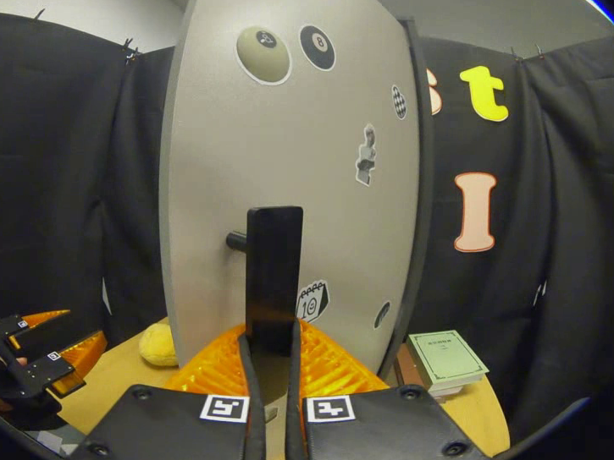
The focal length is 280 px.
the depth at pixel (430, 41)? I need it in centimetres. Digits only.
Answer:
62.9
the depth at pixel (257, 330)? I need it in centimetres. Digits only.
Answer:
11.3
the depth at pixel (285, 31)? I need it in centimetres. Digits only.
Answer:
12.6
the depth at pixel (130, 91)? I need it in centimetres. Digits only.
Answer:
51.7
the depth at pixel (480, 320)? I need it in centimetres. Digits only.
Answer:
79.4
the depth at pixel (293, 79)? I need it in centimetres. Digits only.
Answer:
13.8
